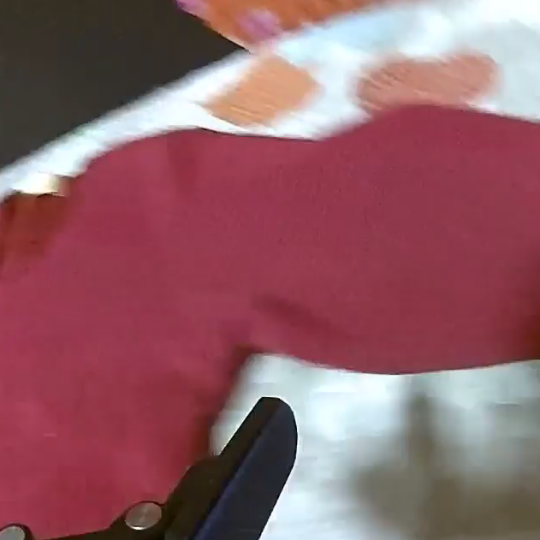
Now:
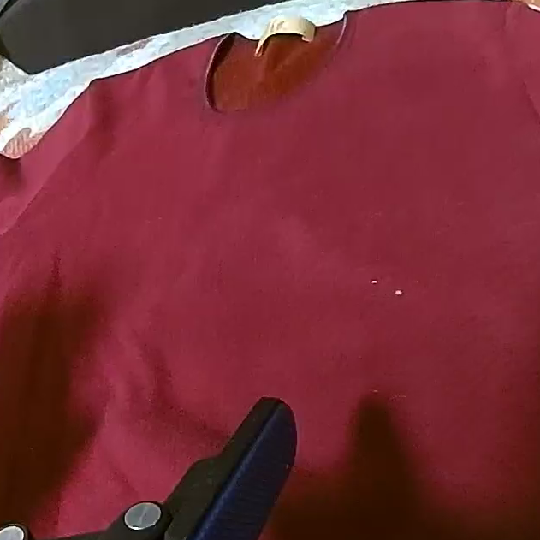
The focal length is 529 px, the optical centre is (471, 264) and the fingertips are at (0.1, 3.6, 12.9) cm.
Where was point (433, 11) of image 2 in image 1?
[131, 155]
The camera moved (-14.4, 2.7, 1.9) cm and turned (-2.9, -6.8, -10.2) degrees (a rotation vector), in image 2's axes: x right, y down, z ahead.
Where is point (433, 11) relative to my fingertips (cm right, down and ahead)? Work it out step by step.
Match in image 1: (131, 155)
Lens distortion: too large to triangulate
Estimated depth ≈ 29.2 cm
Right of the camera ≈ -2.3 cm
Down from the camera ≈ -15.2 cm
Offset = (right, down, depth) - fingertips = (-2.3, -15.2, 29.2) - (0.1, 3.6, 12.9) = (-2.4, -18.8, 16.3) cm
Between the fingers? no
